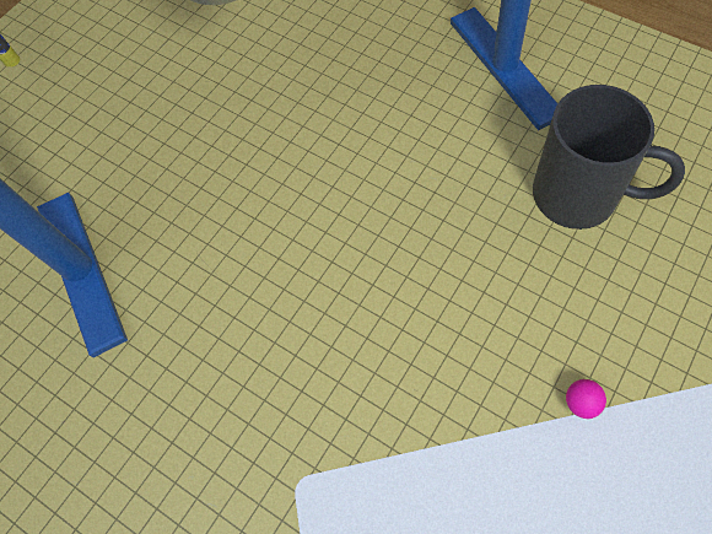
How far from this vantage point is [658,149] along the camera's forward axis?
474mm

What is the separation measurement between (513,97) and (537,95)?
0.022 metres

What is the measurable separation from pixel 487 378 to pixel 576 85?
31.0 cm

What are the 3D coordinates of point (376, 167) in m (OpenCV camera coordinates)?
(0.019, -0.093, 0.597)

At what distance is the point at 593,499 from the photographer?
46.5 cm

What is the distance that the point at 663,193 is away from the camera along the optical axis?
51.3 cm

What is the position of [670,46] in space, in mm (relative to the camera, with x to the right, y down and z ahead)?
(320, -224, 623)

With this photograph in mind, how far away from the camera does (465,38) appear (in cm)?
64.1

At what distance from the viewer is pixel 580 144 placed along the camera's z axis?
558 mm

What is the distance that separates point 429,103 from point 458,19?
0.105 m

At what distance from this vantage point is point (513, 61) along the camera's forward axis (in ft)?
1.973

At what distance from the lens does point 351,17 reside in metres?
0.675

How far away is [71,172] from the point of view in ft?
2.053

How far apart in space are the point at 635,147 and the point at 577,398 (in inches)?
8.14

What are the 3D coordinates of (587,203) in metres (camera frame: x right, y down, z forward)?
(0.189, -0.052, 0.509)

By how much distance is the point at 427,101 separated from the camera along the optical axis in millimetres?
622
